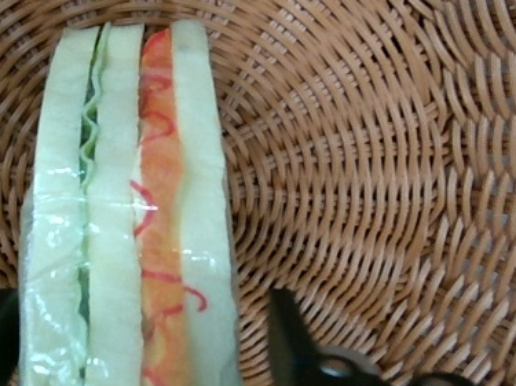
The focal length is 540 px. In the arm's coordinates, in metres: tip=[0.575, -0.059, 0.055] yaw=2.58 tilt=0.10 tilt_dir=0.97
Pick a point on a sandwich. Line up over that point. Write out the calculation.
Sandwich: at (128, 239)
Spot straight below the gripper: (147, 306)
Error right in the image ≈ -0.002 m
Error up in the image ≈ 0.035 m
Image right, in the arm's axes = (cos(yaw), sin(yaw)) = (cos(2.58), sin(2.58)) = (-0.846, 0.533)
Image up, in the arm's axes = (-sin(yaw), cos(yaw)) = (-0.533, -0.846)
Move = error right × image right + error up × image up = -0.002 × (-0.846, 0.533) + 0.035 × (-0.533, -0.846) = (-0.017, -0.031) m
Goal = tip + move = (0.575, -0.059) + (-0.017, -0.031) = (0.558, -0.090) m
Distance to move = √((-0.017)² + (-0.031)²) = 0.035 m
Lined up before moving (within 0.02 m)? 0.035 ≥ 0.02, so no
